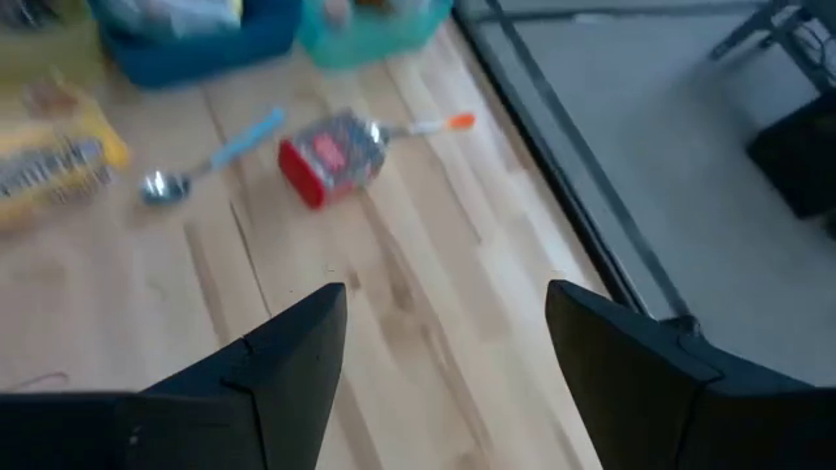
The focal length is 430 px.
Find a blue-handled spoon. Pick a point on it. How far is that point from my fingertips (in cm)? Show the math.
Where the fingertips would meet: at (457, 304), depth ~ 10.9 cm
Blue-handled spoon: at (166, 187), depth ~ 37.0 cm
Ahead = object depth - fingertip depth = 37.0 - 10.9 = 26.1 cm
Right of the fingertips ~ -22.9 cm
Down from the fingertips ~ -5.7 cm
Total distance = sqrt(ahead**2 + right**2 + down**2) = sqrt(26.1**2 + (-22.9)**2 + (-5.7)**2) = 35.2 cm
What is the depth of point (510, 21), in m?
2.028
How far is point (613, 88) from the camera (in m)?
2.078
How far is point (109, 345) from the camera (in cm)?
32.2
